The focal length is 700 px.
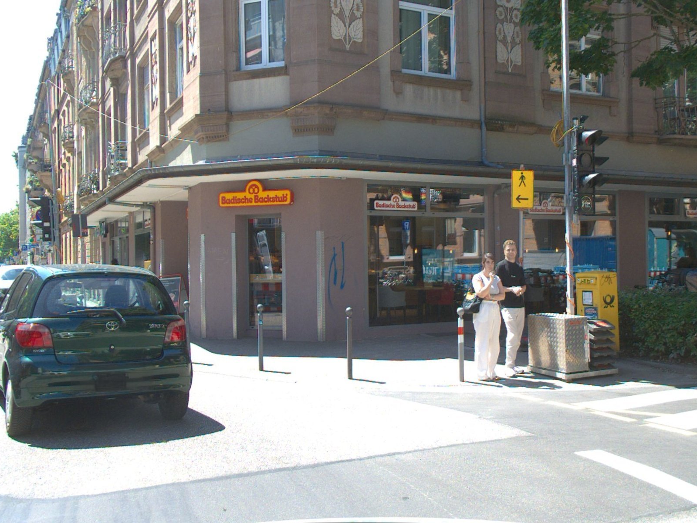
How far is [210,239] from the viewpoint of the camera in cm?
1433

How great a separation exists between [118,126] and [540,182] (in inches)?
639

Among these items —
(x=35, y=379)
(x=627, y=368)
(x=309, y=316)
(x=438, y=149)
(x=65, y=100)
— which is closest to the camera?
(x=35, y=379)

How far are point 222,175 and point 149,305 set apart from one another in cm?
586

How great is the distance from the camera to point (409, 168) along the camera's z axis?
13.0m

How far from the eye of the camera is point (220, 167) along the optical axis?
14.4 m

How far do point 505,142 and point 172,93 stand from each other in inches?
324

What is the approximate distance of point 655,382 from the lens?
922cm

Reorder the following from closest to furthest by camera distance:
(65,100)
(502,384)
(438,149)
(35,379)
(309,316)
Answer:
1. (35,379)
2. (502,384)
3. (309,316)
4. (438,149)
5. (65,100)

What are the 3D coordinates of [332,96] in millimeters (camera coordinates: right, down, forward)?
(-321, -3062, 13682)

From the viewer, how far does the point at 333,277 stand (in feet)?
44.8

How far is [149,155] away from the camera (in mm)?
20215

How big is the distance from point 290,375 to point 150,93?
1398 cm

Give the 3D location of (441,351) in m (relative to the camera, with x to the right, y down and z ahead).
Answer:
(1.56, 1.45, 11.82)

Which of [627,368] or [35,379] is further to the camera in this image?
[627,368]

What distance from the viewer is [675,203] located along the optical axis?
702 inches

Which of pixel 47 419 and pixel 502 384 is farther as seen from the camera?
pixel 502 384

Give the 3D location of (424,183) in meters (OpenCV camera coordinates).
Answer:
(1.57, -1.54, 14.48)

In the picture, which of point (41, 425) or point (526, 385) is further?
point (526, 385)

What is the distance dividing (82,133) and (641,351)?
3189 centimetres

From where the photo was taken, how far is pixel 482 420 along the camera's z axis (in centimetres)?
689

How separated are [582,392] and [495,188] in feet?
24.4

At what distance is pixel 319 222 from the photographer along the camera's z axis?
13.5m
